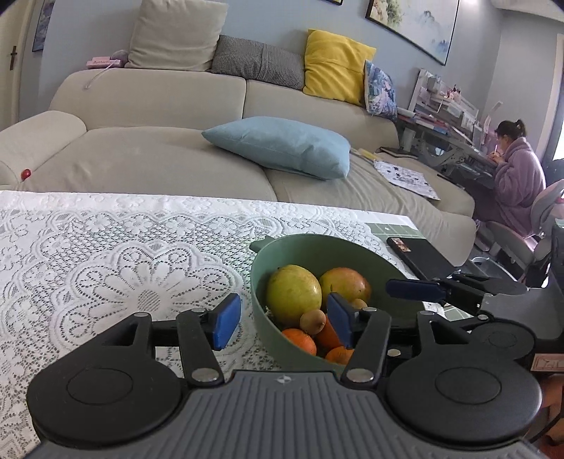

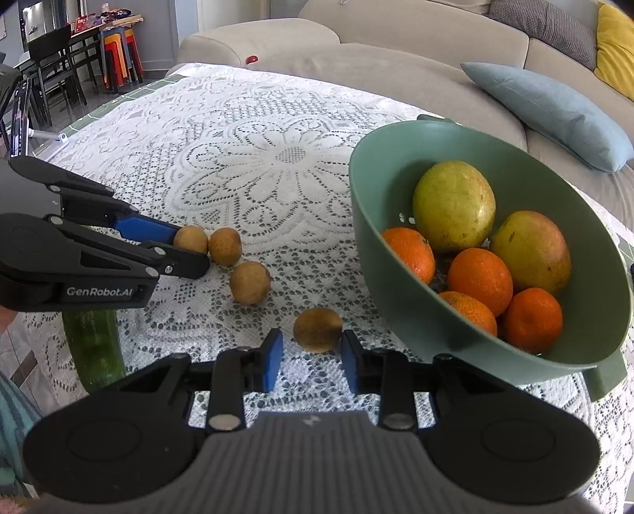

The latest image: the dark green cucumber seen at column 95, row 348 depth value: 0.122 metres.
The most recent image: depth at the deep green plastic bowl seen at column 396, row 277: 0.107 metres.
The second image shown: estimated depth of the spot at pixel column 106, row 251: 0.109 metres.
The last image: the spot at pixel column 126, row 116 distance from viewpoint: 0.396 metres.
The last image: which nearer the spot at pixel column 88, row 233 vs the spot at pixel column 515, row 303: The spot at pixel column 88, row 233.
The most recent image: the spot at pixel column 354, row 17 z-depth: 0.901 metres.
